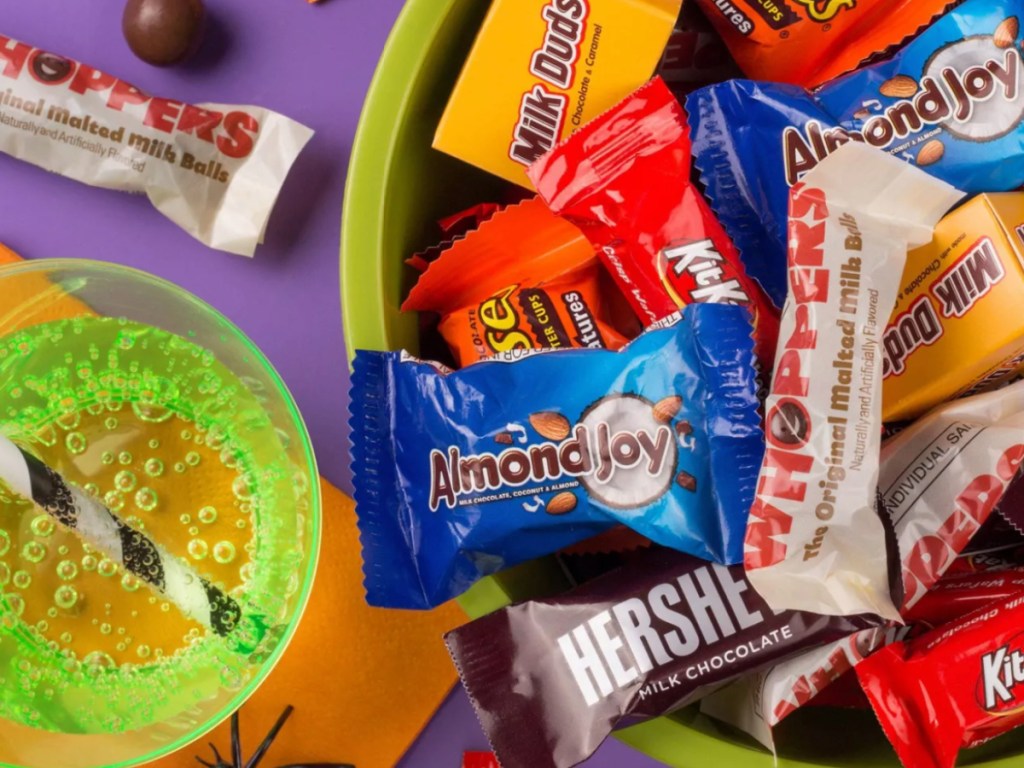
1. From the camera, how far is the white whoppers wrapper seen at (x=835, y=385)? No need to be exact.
About 0.27 m
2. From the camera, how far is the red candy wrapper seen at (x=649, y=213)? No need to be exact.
About 0.30 m
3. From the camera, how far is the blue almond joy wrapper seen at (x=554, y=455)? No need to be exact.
About 0.29 m
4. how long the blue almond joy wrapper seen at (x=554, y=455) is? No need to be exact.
About 0.08 m
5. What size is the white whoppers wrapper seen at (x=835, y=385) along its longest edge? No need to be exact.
About 0.08 m
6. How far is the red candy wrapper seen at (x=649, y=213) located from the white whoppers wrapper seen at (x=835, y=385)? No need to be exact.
About 0.05 m
